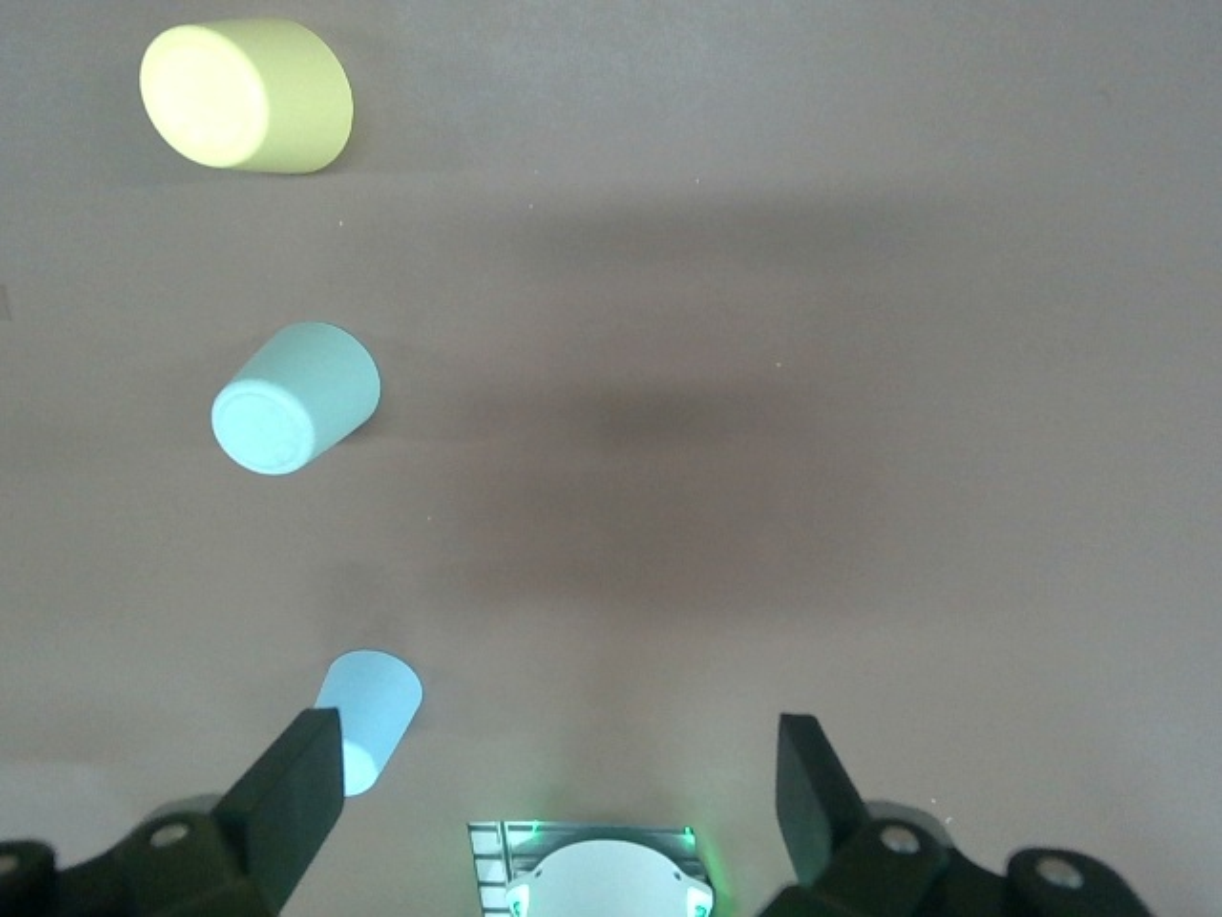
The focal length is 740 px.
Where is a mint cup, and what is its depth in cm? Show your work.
Position in the image: (308, 390)
Endpoints: (236, 461), (357, 340)
Apparent size = √((357 − 236)² + (461 − 340)²) = 171 px
Physical size ≈ 10.1 cm
Depth = focal length × physical size ÷ apparent size = 740 × 10.1 ÷ 171 = 43.7 cm
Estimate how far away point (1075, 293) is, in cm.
42.6
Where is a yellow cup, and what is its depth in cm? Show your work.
Position in the image: (243, 94)
Endpoints: (142, 96), (350, 96)
Apparent size = 350 − 142 = 208 px
Physical size ≈ 9.9 cm
Depth = focal length × physical size ÷ apparent size = 740 × 9.9 ÷ 208 = 35.2 cm
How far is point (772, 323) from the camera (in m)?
0.441
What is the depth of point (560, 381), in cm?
46.2
